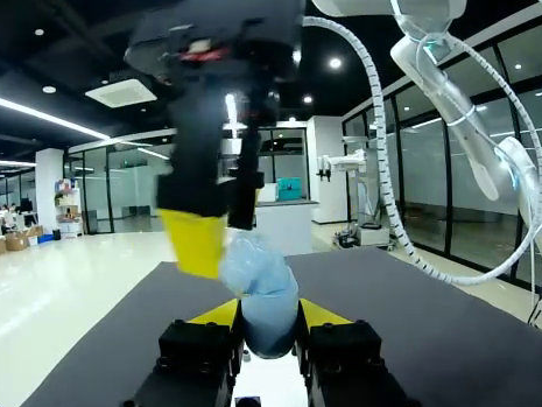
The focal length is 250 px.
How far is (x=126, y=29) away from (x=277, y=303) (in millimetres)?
3125

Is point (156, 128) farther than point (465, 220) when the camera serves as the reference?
Yes

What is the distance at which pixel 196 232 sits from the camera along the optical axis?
92 mm

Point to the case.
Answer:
[262, 296]

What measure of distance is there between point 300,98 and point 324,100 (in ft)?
1.626

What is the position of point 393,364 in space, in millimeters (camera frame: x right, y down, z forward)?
(142, 188, 216)

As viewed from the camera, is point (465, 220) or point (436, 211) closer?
point (465, 220)

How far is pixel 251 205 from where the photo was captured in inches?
7.67

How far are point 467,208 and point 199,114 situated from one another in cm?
301.4

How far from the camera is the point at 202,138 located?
3.38 inches

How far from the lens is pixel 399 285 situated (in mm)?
439

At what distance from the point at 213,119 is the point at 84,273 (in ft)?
10.689

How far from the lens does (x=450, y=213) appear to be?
237.3cm

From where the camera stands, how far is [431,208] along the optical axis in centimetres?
273.4

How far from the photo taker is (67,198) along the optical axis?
4181 millimetres

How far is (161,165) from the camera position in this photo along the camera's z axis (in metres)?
4.847

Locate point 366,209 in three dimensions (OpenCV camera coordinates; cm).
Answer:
(134.9, 7.8, 329.3)

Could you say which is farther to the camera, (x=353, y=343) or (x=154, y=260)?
(x=154, y=260)
